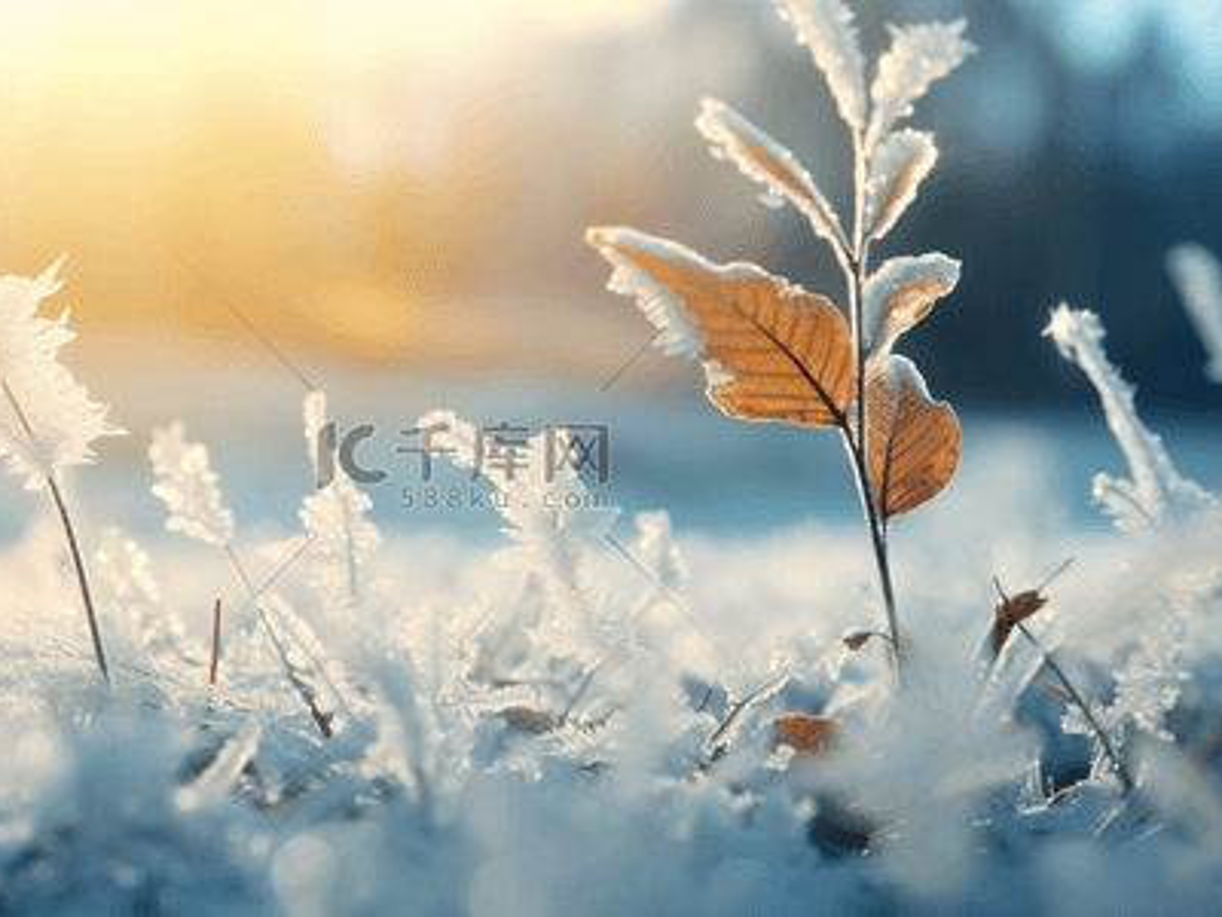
> How far from the small twig at pixel (x=1082, y=707) is the thin plant stem at pixel (x=859, y=392)? [cm] Just the number.
7.9
> If I drew a straight line from the spot at pixel (x=670, y=288) to the spot at pixel (x=294, y=655), how long would it be? [cm] Just the number.
10.9
> Give me the range from the camera to the small twig at pixel (x=1082, y=707). [cm] Just the number.
22.4
> Looking at this photo, what's the depth of the spot at pixel (x=670, y=288)? [cm] Just the number.
21.0
